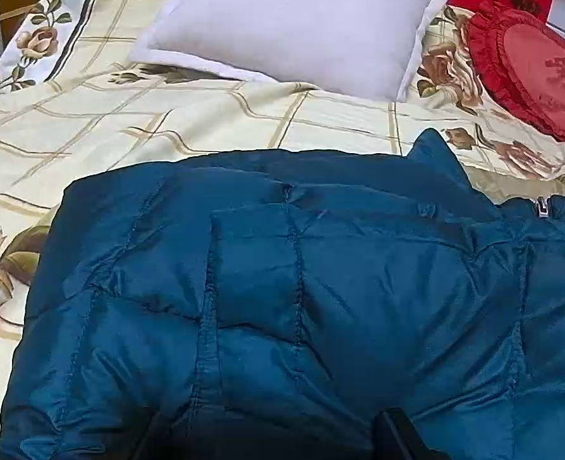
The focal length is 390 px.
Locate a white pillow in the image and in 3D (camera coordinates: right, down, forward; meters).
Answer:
(299,4), at (0.026, -0.325, 0.488)

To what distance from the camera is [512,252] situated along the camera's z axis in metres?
0.160

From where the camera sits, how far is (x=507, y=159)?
1.306 ft

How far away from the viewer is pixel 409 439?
0.085m

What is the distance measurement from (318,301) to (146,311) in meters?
0.057

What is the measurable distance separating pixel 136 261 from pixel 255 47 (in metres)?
0.446

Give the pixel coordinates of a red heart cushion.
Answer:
(552, 74)

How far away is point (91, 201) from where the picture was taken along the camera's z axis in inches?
6.72

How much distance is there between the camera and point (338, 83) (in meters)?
0.502

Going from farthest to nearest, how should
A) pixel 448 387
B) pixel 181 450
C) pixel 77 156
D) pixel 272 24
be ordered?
pixel 272 24, pixel 77 156, pixel 448 387, pixel 181 450

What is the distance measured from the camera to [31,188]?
0.810 feet

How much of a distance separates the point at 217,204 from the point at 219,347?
2.63 inches

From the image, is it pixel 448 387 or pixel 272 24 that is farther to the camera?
pixel 272 24

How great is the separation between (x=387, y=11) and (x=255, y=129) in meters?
0.345

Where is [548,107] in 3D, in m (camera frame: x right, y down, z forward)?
(0.585, -0.311, 0.698)

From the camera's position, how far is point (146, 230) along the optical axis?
0.483ft

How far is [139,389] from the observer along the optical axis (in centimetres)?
10.2

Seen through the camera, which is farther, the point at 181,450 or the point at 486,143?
the point at 486,143

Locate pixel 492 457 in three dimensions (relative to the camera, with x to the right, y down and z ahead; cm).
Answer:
(7.2, 7.2, 10.0)
